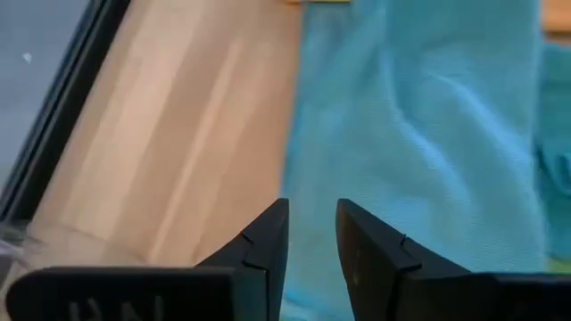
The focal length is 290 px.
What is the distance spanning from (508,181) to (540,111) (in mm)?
68

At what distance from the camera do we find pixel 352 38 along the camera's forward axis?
266 millimetres

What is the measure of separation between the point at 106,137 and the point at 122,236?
4.25 inches

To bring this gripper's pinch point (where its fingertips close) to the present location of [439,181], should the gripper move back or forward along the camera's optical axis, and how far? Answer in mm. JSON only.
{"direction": "forward", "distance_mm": 100}

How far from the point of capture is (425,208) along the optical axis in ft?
0.686

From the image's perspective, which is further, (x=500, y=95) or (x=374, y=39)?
(x=374, y=39)

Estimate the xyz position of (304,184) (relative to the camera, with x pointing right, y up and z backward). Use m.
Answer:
(0.014, -0.017, -0.246)

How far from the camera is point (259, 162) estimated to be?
10.35 inches

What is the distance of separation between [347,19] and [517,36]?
0.138m

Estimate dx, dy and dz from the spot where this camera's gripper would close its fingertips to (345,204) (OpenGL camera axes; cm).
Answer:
(1.0, 0.5, 1.1)

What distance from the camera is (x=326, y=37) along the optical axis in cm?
27.4

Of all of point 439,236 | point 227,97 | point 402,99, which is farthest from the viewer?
point 227,97

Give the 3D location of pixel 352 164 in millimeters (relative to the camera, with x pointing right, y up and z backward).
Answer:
(52, -1, -235)

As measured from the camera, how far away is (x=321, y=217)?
23.3 centimetres

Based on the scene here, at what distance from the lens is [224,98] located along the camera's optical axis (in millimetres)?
285

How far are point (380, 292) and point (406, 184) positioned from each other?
0.534ft

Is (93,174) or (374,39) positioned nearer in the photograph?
(374,39)

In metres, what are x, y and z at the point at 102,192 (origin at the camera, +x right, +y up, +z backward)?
(-0.191, -0.029, -0.293)

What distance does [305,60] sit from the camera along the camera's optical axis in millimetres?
274

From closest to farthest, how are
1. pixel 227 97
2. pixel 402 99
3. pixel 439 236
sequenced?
pixel 439 236 < pixel 402 99 < pixel 227 97

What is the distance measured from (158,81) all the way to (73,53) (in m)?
0.110

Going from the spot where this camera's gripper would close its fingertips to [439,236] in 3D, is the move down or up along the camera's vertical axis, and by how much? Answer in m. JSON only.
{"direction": "down", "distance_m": 0.033}

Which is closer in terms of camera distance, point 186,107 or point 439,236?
point 439,236

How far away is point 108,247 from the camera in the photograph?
0.913 ft

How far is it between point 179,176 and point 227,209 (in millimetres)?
60

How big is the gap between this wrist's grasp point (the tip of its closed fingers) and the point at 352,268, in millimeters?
26

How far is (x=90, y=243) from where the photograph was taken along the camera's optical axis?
0.929 ft
